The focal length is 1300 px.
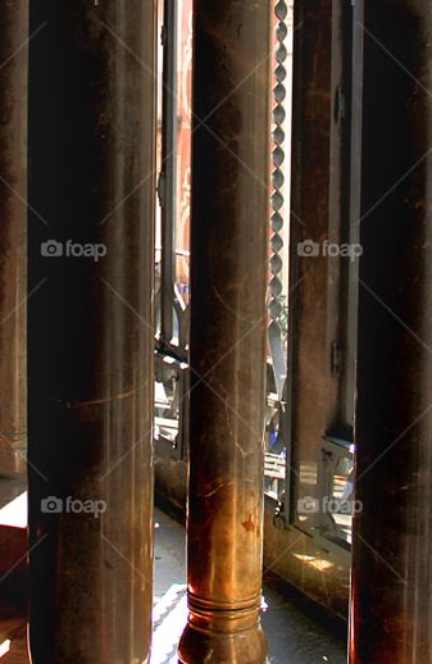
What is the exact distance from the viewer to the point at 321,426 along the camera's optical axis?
15.9 ft

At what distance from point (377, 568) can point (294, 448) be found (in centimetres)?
205

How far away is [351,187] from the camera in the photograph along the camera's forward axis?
4.71m

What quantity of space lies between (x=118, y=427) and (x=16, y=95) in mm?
3012

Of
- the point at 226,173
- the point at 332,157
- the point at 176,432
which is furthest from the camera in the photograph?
the point at 176,432

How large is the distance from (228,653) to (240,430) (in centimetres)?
61

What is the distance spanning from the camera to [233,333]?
12.4 ft

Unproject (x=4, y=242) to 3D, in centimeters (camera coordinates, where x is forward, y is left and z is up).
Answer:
(561, 91, 39)

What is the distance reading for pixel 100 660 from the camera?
117 inches

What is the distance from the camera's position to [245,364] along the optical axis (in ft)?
12.4

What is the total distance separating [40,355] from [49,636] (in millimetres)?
618

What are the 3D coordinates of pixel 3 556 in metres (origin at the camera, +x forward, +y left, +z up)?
(5.12, 0.81, -0.85)

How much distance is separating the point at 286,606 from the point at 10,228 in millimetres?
1981

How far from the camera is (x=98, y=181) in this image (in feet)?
9.22

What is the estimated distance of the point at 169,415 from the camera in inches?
246

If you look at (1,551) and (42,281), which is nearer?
(42,281)

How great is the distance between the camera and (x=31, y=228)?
291 cm

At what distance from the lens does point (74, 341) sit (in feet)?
9.37

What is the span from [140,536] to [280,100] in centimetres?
273

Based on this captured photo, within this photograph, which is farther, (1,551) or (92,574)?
(1,551)

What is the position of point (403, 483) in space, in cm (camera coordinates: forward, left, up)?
(280, -40, -32)

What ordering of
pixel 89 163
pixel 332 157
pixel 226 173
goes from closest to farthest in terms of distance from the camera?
pixel 89 163 < pixel 226 173 < pixel 332 157
